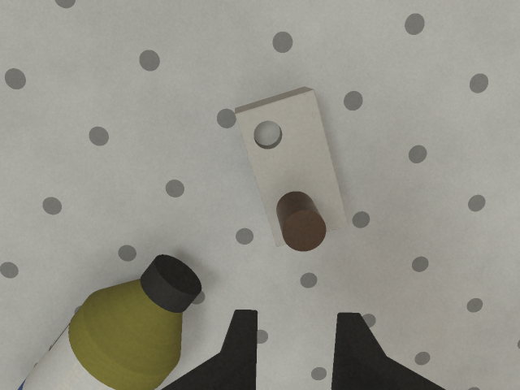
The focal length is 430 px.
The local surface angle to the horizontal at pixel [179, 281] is 90 degrees.
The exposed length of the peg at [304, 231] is 3cm.
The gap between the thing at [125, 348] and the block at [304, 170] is 5cm.
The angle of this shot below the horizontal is 73 degrees.
